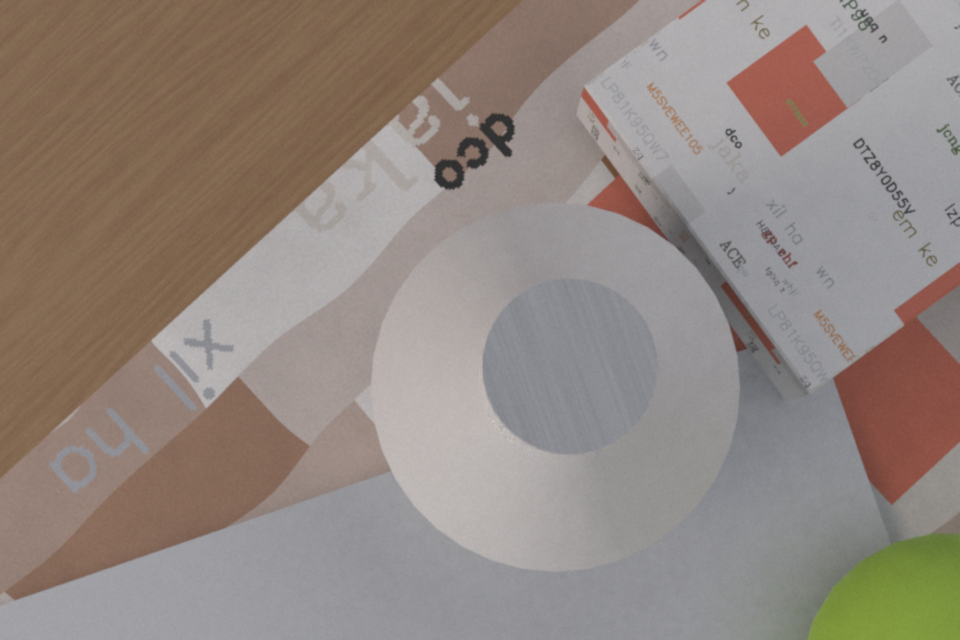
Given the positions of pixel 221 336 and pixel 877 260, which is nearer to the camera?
pixel 877 260

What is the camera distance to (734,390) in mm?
670

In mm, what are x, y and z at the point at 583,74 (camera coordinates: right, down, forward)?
(27, -65, 866)

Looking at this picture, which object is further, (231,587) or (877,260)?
(231,587)

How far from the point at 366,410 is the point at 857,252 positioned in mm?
144

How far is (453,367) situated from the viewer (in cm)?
63.4

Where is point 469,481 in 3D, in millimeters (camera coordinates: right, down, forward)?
(-2, 32, 645)

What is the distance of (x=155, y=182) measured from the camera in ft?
5.725

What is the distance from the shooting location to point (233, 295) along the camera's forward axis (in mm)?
863

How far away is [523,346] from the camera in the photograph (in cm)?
55.9

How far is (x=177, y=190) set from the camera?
174.5cm

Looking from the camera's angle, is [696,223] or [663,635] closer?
[696,223]

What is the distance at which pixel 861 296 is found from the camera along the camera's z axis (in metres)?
0.796

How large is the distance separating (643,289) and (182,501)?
249 mm

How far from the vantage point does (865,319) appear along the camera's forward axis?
79.6 centimetres

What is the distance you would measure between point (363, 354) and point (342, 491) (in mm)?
37

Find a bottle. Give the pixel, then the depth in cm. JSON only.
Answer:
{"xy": [555, 387], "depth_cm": 55.8}

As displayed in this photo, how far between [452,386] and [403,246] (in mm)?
232
